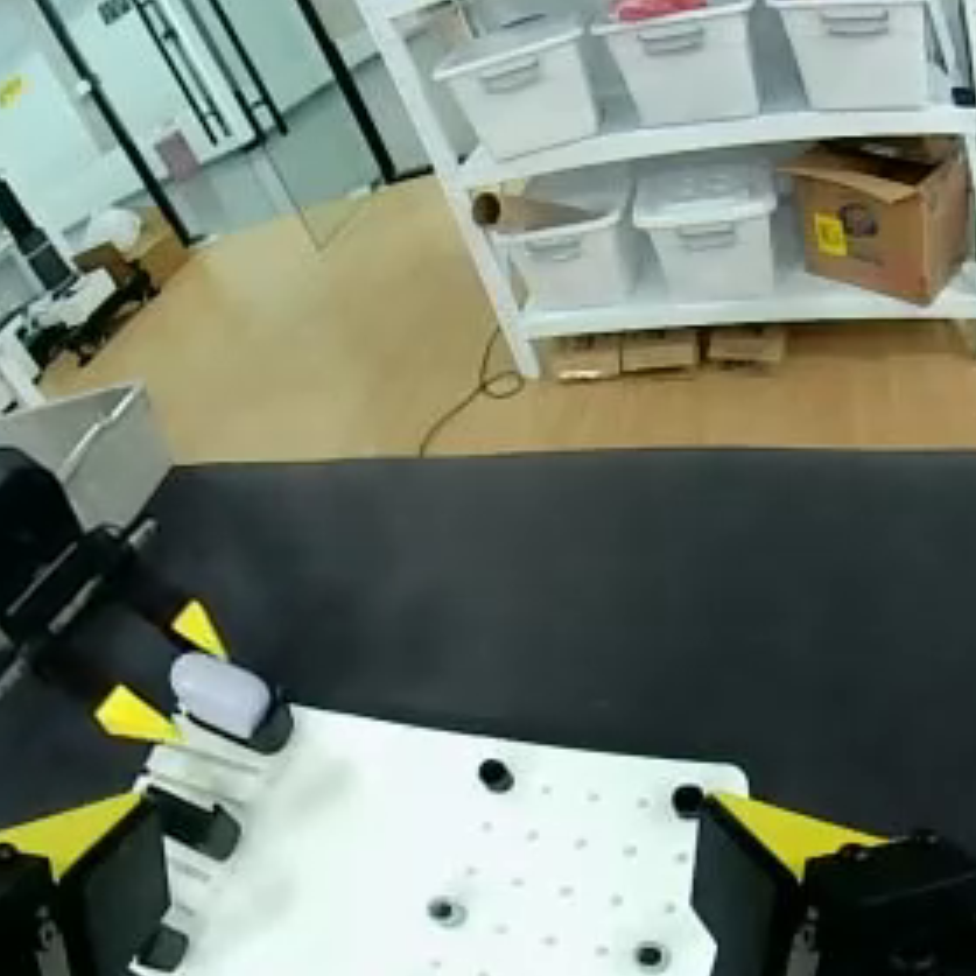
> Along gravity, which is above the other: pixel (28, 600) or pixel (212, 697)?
Pixel (28, 600)
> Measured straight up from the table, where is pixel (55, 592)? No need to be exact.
Approximately 10 centimeters
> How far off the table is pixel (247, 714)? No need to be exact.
Approximately 4 centimeters
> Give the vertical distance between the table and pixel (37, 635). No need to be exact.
Approximately 9 centimeters
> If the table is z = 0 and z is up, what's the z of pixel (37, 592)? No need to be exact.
Approximately 11 centimeters
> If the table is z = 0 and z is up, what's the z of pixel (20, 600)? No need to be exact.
Approximately 11 centimeters
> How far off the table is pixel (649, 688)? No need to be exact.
Approximately 0 centimeters
